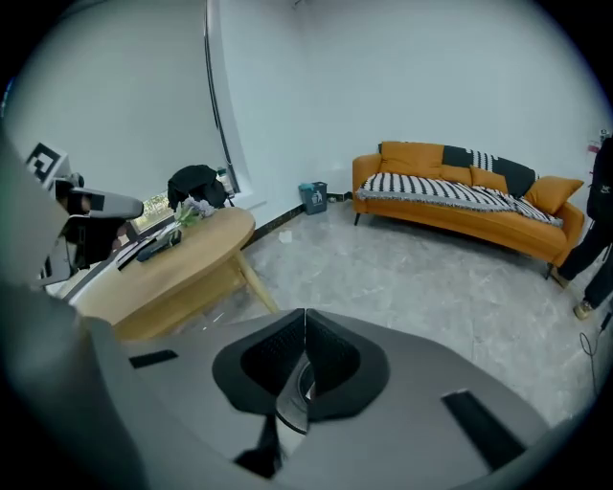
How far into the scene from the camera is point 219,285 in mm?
344

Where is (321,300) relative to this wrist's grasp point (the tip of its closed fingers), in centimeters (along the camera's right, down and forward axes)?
(7.3, 21.7, 55.6)

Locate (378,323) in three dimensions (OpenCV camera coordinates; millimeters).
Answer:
(290, 329, 514)

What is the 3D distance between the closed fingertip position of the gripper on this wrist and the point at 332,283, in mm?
659

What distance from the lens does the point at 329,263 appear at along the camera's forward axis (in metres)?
0.860

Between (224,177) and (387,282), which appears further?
(224,177)

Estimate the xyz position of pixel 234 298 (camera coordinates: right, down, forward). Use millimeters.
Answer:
(-417, 314, 751)

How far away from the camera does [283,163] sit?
119.3 cm

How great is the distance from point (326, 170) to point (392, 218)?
37.85 inches

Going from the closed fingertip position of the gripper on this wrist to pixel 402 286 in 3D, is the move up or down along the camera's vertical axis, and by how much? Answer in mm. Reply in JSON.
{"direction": "down", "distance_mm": 163}

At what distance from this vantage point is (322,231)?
118.3cm

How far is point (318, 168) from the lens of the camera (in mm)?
1570

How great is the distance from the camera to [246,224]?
388mm

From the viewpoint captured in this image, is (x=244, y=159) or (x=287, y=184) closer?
(x=244, y=159)

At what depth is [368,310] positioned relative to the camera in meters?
0.573

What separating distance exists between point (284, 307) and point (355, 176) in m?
0.908

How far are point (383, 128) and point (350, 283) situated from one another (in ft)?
4.615

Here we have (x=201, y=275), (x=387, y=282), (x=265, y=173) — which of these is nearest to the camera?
(x=201, y=275)

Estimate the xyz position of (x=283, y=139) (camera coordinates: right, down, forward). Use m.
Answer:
(-0.213, -0.905, 1.102)

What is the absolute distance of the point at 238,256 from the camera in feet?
1.160

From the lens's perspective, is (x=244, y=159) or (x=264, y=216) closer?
(x=244, y=159)

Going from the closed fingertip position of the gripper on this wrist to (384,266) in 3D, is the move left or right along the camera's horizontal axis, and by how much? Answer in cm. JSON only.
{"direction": "right", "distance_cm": 44.3}

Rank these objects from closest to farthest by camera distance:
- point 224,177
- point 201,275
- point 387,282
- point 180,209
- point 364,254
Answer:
point 201,275
point 180,209
point 387,282
point 364,254
point 224,177

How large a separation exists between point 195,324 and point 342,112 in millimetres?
2099

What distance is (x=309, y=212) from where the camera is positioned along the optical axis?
1.471 metres

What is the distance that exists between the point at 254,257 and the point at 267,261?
13.5 centimetres

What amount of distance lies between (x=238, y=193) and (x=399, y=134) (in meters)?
1.527
